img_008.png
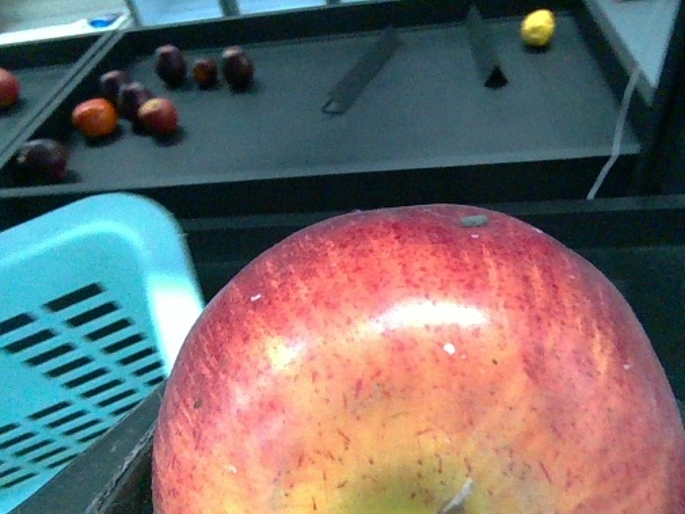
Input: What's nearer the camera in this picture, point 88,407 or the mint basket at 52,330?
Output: mint basket at 52,330
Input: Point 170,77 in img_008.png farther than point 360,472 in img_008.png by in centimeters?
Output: 126.0
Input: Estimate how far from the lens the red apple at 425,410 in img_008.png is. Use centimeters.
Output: 5.4
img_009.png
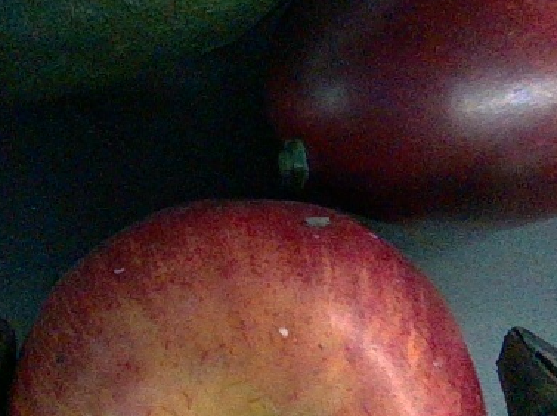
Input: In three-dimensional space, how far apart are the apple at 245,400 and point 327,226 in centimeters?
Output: 2.9
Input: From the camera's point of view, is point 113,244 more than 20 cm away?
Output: no
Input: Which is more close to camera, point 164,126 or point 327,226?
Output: point 327,226
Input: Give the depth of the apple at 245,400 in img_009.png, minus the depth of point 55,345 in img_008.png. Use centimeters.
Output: -18.9
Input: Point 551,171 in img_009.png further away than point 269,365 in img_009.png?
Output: yes
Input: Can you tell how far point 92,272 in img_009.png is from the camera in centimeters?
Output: 8.1
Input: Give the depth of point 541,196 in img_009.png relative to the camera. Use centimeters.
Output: 10.2
